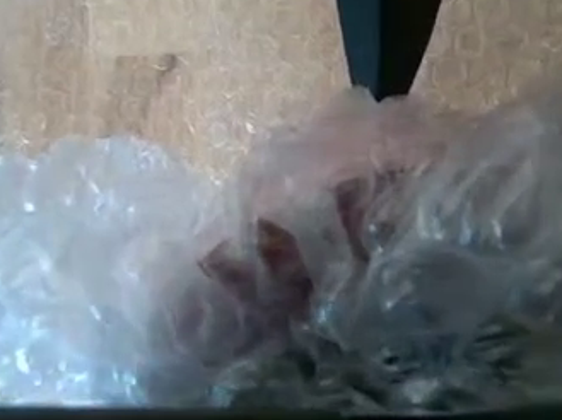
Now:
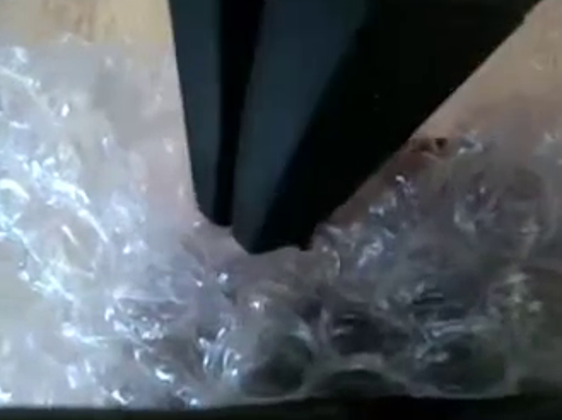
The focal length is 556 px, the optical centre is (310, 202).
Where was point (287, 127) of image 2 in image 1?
moved
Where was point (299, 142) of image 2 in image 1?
moved
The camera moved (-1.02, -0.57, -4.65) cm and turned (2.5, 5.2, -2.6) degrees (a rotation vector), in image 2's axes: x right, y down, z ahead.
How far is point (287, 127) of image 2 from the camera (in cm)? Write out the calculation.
In image 1: it moved, so can't triangulate
Depth ~ 6.1 cm
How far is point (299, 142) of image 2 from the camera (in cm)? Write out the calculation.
In image 1: it moved, so can't triangulate
Depth ~ 6.0 cm
